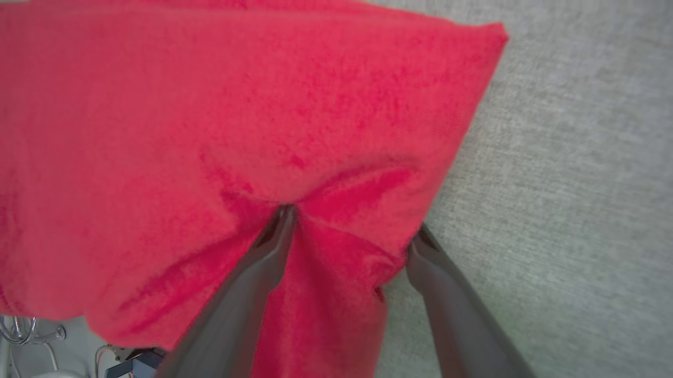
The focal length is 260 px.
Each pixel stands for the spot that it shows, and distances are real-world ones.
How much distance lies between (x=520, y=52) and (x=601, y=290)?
0.234ft

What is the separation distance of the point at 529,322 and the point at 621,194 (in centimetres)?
4.5

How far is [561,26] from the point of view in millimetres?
68

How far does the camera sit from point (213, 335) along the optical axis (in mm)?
57

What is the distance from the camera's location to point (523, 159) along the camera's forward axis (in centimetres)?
7.5

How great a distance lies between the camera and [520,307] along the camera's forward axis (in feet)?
0.26

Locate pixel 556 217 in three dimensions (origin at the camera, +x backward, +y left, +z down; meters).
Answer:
(-0.073, -0.064, 0.008)

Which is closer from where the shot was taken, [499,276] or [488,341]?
[488,341]

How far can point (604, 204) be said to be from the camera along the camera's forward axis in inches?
2.64

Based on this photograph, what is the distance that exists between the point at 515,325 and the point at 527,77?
7.5 centimetres

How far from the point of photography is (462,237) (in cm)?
8.5

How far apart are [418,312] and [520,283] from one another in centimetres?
3.5

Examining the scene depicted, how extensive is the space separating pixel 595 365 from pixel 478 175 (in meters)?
0.07

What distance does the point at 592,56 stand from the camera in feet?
0.22

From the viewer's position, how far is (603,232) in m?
0.07

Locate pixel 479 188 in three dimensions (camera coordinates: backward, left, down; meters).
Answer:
(-0.081, -0.045, 0.000)

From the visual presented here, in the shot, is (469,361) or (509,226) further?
(509,226)

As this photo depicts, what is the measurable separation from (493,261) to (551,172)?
0.103 ft

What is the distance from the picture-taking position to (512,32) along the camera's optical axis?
0.07 meters

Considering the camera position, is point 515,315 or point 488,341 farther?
point 515,315

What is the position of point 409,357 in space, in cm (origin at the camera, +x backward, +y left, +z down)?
(-9.5, -2.7, 6.3)
